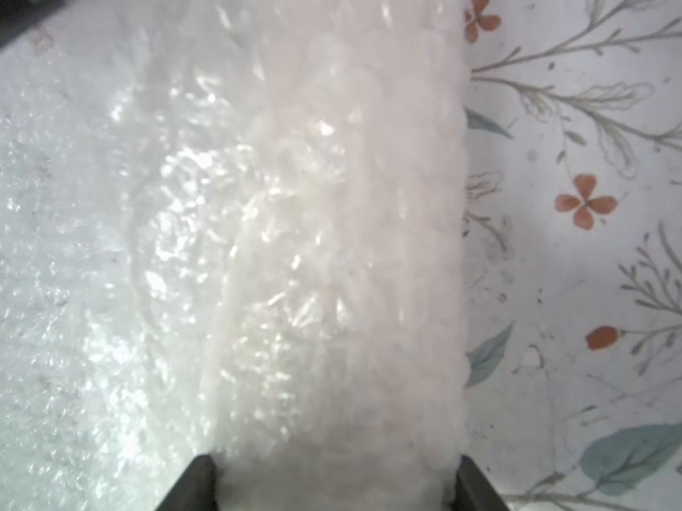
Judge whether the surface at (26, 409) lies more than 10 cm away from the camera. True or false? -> true
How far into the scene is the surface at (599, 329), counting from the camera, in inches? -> 4.4 in
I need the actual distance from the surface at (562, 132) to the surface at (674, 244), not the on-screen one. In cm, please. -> 4.1 cm
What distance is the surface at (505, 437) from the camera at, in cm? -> 12.0 cm
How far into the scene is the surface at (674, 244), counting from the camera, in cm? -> 10.8 cm
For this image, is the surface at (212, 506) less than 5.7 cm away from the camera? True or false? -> false
